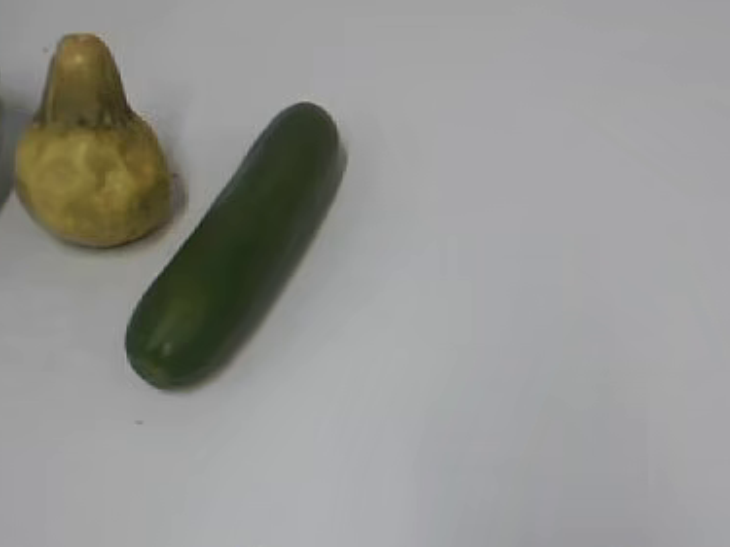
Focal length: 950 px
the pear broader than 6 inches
no

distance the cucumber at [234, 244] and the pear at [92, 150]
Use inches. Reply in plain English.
It's about 2.9 inches.

